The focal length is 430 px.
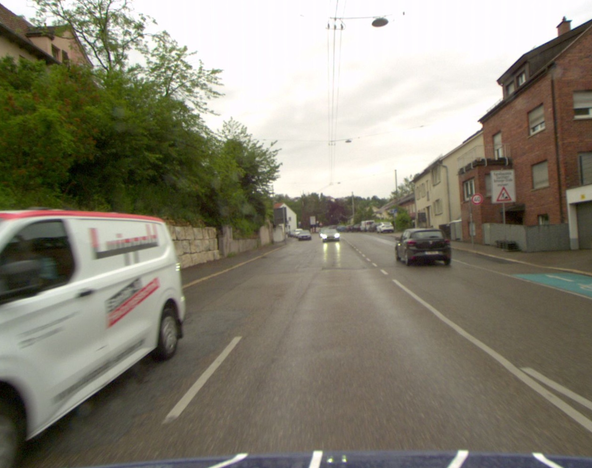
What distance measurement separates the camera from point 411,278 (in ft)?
46.7

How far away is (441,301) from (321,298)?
2.91 meters

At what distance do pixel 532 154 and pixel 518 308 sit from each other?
16.8m

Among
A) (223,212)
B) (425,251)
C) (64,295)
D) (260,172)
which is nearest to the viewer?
(64,295)

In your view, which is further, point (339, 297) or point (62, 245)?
point (339, 297)

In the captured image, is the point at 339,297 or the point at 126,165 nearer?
the point at 339,297

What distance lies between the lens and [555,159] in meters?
20.0

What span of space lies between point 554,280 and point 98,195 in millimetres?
15772

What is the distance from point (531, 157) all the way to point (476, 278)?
12.6m

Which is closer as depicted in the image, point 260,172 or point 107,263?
point 107,263

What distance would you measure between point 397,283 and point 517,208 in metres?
15.5

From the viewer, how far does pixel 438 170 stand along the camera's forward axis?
37.0 meters

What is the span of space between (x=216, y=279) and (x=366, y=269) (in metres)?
6.07

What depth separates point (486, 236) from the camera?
2466cm

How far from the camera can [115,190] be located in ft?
55.4

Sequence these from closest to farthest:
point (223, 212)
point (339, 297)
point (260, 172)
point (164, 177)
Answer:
point (339, 297), point (164, 177), point (223, 212), point (260, 172)

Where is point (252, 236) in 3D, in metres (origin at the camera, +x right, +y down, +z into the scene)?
(-3.77, 0.20, 38.56)

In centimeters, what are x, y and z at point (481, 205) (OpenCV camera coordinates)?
(1005, -154, 2263)

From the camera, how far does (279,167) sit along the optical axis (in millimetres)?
42001

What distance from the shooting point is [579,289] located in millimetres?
10675

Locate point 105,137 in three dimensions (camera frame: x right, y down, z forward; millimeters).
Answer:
(-6611, -3384, 15463)

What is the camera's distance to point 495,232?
23.0 meters

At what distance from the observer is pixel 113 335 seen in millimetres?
4398
